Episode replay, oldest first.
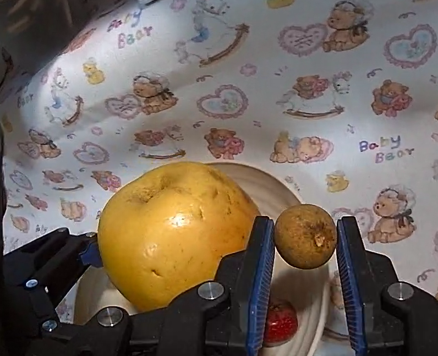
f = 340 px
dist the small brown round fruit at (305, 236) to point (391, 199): 11cm.
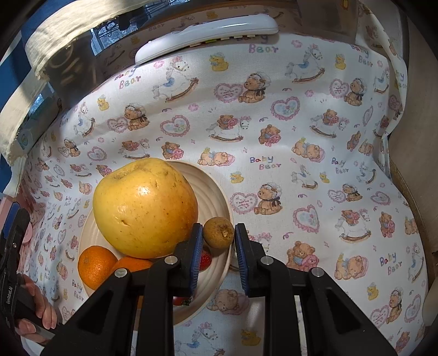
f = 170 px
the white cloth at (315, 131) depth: 19cm.
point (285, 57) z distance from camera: 11cm.
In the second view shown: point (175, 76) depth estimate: 13cm.
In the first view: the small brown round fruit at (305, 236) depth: 11cm.
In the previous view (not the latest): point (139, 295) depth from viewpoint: 15cm.
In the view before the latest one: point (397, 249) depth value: 17cm.
